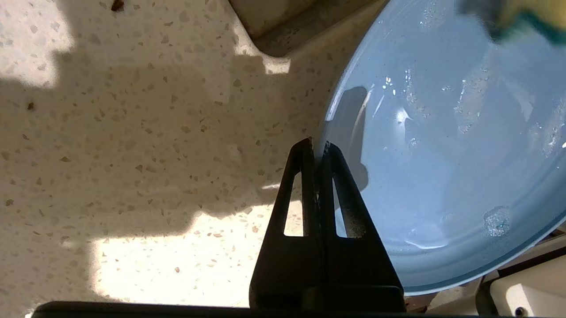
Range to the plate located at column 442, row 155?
162mm
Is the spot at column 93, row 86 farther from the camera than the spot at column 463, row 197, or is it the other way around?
the spot at column 463, row 197
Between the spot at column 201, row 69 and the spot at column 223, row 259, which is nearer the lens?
the spot at column 201, row 69
